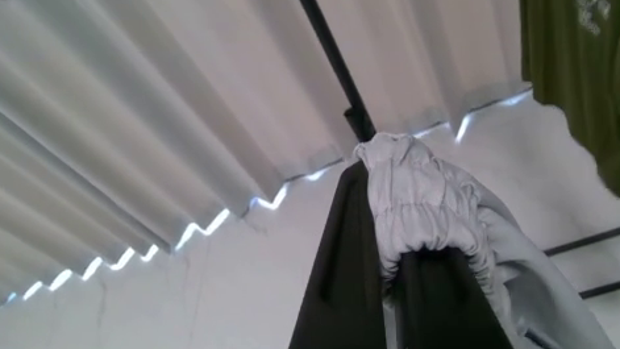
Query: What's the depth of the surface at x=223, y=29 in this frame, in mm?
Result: about 1359 millimetres
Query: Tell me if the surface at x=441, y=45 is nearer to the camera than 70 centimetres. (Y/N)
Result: N
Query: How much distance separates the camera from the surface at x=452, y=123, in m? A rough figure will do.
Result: about 1.55 metres
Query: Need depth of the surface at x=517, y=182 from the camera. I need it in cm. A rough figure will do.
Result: about 134 centimetres
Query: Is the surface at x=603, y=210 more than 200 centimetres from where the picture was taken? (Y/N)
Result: N
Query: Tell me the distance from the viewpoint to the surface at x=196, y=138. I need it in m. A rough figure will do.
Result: about 1.63 metres
